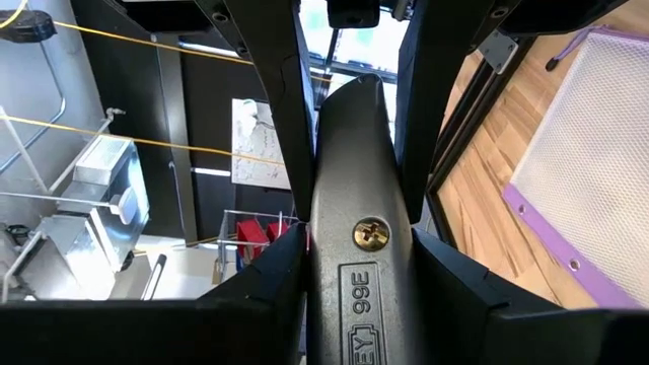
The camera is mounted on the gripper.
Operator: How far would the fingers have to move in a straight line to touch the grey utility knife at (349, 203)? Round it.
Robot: Looks like 1 inch.
